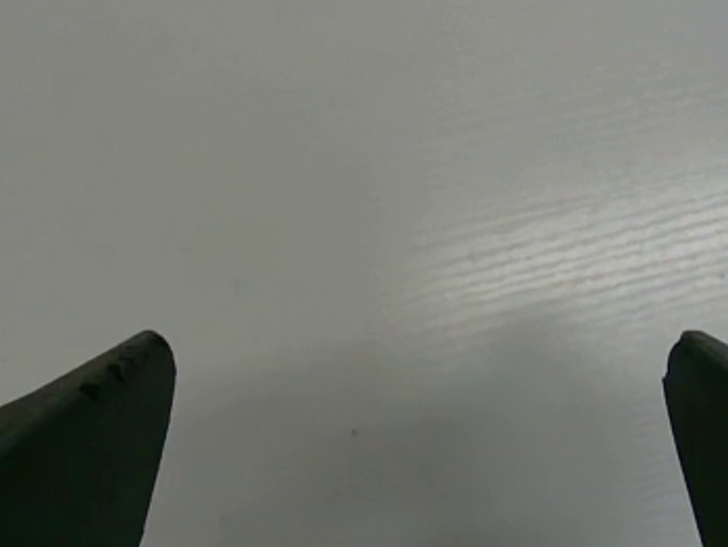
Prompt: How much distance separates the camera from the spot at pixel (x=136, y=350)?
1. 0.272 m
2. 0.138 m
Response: 2.

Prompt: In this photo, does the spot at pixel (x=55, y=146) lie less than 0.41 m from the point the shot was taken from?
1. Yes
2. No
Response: 1.

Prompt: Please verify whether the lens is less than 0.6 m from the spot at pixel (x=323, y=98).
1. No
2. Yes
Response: 2.

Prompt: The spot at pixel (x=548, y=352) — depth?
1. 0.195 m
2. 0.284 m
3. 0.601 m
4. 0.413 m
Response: 2.

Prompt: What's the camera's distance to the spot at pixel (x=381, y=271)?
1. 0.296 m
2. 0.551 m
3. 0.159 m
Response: 1.

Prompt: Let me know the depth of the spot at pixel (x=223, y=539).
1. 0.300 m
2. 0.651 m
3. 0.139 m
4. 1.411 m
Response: 1.

